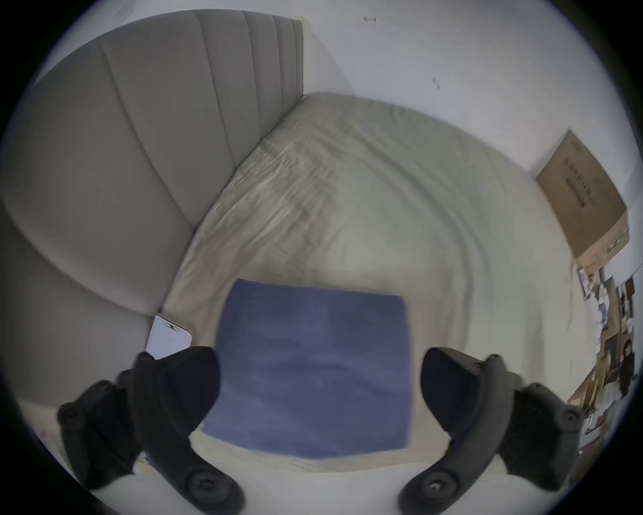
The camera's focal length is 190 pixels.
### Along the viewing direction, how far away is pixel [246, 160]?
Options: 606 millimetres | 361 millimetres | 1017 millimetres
361 millimetres

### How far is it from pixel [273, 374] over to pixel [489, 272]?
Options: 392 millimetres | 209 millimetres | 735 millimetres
392 millimetres

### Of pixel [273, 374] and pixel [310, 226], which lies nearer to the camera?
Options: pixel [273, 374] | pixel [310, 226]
pixel [273, 374]

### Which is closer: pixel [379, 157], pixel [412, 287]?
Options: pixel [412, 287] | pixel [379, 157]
pixel [412, 287]

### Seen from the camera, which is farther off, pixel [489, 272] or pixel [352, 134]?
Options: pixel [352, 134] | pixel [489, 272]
pixel [352, 134]

